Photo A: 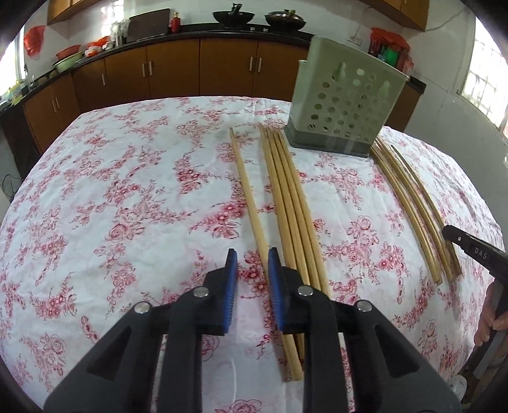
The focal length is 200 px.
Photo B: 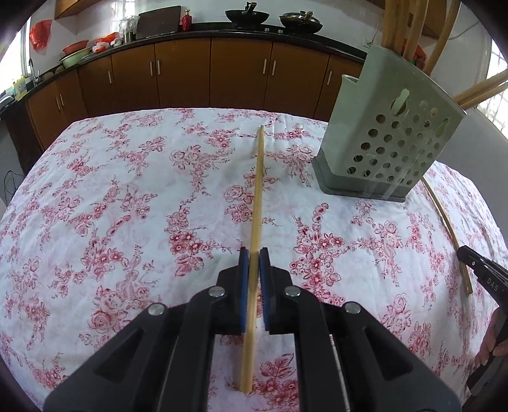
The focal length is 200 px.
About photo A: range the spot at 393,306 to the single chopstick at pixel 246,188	6.8 in.
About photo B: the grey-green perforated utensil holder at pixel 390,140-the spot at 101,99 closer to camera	The grey-green perforated utensil holder at pixel 390,140.
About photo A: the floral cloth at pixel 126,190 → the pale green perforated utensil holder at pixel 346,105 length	10.2 in.
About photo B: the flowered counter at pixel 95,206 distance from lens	5.5 in.
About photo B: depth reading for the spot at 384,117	4.5 in.
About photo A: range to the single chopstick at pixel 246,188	7.1 in.
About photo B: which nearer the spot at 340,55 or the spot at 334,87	The spot at 340,55.
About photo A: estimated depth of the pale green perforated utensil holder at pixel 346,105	7.5 in.
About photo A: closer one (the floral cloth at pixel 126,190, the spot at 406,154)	The floral cloth at pixel 126,190.
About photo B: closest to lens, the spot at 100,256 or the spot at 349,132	The spot at 100,256.
